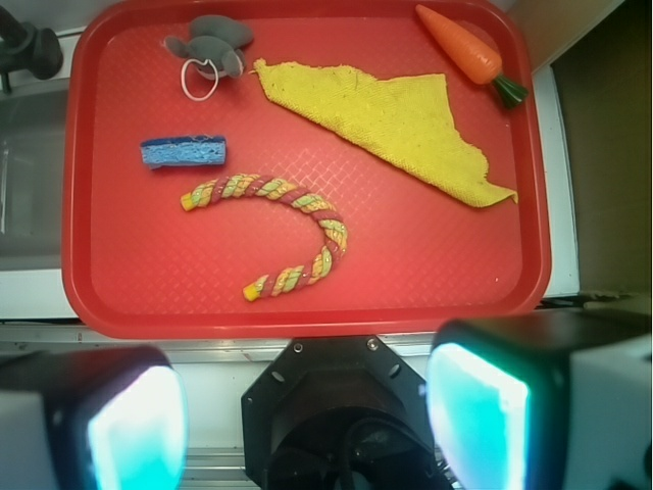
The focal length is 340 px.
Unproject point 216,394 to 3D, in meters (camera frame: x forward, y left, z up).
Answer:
(0.276, 0.078, -0.120)

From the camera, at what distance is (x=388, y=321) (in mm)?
266

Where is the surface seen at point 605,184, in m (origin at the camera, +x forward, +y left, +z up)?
(0.263, -0.250, 0.056)

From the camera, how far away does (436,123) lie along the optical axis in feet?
0.94

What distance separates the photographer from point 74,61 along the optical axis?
0.907ft

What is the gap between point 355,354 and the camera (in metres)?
0.26

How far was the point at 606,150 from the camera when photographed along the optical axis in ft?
0.85

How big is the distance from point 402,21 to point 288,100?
135 mm

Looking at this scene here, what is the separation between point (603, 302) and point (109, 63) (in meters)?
0.49

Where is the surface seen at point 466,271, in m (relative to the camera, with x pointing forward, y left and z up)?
(0.282, -0.133, -0.018)

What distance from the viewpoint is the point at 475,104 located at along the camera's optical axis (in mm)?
292

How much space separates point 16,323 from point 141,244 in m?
0.14

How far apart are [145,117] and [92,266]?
0.14m

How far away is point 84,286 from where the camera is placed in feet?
0.88

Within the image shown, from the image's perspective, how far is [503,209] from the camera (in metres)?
0.29

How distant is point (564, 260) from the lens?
29.4 centimetres

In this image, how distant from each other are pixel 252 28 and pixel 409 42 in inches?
5.64

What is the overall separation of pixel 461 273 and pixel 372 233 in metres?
0.08
